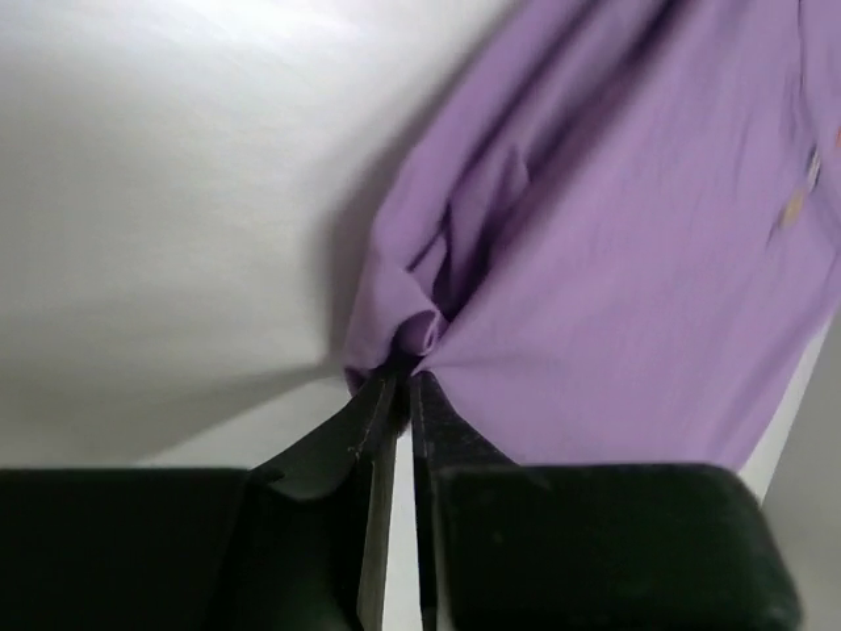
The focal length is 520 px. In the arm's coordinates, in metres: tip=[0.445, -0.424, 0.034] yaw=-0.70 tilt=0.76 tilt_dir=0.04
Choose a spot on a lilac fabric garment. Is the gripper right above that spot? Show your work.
Lilac fabric garment: at (585, 257)
Spot straight below the gripper: (404, 378)
Gap right in the image ≈ 0.075 m
Gap up in the image ≈ 0.024 m
Image right, in the arm's axes = (cos(yaw), sin(yaw)) = (cos(-0.70), sin(-0.70)) = (0.765, -0.644)
Image up, in the arm's axes = (-sin(yaw), cos(yaw)) = (0.644, 0.765)
Move = gap right * image right + gap up * image up = 0.075 * (0.765, -0.644) + 0.024 * (0.644, 0.765) = (0.073, -0.030) m
New position = tip + move = (0.445, -0.424) + (0.073, -0.030) = (0.518, -0.454) m
Length of the move = sqrt(0.073^2 + (-0.030)^2) = 0.079 m
Lined up (within 0.02 m)? 0.079 >= 0.02, so no
